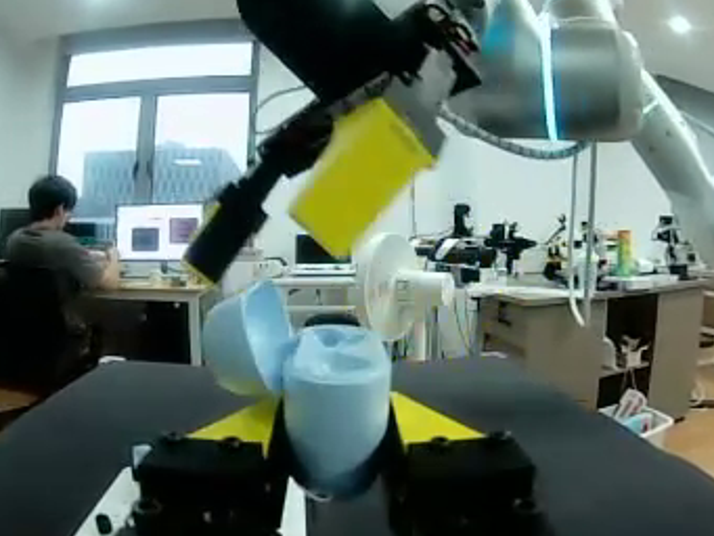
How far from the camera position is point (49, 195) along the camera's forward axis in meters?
1.502

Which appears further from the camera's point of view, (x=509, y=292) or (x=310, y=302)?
(x=310, y=302)

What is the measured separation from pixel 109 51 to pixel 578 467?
359.0 centimetres

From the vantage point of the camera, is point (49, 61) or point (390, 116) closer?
point (390, 116)

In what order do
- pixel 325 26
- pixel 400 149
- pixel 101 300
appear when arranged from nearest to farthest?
pixel 400 149
pixel 325 26
pixel 101 300

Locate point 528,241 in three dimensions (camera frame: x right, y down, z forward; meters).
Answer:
(0.727, -0.101, 1.766)

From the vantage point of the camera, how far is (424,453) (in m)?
0.087

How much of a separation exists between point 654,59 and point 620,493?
3.975m

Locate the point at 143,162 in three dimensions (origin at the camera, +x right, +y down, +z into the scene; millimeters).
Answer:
(-1530, -740, 2832)

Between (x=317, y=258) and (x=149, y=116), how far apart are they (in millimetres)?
1682

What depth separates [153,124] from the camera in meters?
2.821

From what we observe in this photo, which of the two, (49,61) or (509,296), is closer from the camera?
(509,296)

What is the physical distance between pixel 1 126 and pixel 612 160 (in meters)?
4.655

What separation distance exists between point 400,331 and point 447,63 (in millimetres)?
1160

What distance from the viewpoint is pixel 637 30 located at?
2420mm

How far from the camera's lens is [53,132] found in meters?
2.772

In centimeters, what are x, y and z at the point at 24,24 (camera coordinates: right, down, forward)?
(-235.0, -167.9, 208.6)

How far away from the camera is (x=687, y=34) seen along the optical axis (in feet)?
7.540

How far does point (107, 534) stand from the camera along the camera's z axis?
0.226 meters

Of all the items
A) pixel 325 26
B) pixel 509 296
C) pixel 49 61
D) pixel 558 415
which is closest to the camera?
pixel 325 26

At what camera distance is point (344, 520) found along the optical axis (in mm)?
288

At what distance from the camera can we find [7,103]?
228.5cm

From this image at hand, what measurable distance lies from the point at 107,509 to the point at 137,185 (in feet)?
9.954
